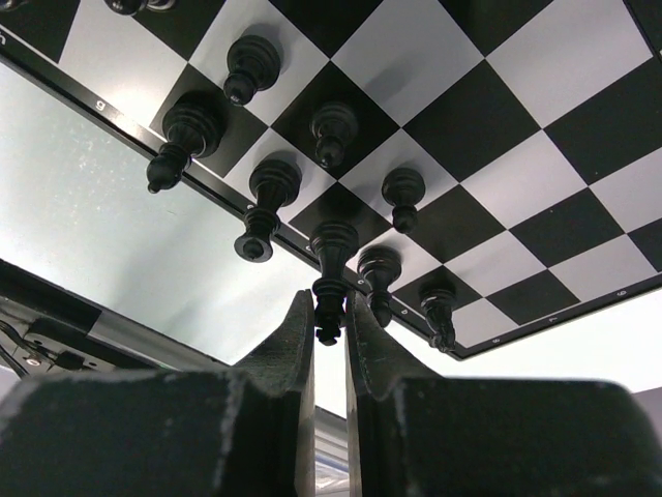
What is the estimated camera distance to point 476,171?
0.469 feet

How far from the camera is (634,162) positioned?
5.24 inches

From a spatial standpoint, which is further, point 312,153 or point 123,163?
point 123,163

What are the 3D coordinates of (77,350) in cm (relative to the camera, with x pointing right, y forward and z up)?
(-19.9, 30.9, -7.7)

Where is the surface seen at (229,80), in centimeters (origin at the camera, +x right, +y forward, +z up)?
(-2.8, 10.7, 4.5)

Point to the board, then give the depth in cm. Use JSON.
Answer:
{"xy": [497, 124], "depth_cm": 12.9}

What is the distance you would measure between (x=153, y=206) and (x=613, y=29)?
18.8cm

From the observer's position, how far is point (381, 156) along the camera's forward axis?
0.14m

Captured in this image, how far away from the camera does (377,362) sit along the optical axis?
80 mm

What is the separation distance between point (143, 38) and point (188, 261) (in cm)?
12.5

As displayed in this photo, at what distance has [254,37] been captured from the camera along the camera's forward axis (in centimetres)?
11.7

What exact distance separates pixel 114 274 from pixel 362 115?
0.616 feet

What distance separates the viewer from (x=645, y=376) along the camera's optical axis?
0.836ft

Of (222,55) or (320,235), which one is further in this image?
(320,235)

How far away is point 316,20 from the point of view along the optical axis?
11.3 centimetres

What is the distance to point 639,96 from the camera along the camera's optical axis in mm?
118

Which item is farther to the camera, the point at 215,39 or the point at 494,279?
the point at 494,279

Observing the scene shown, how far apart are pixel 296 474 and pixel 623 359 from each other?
0.25m
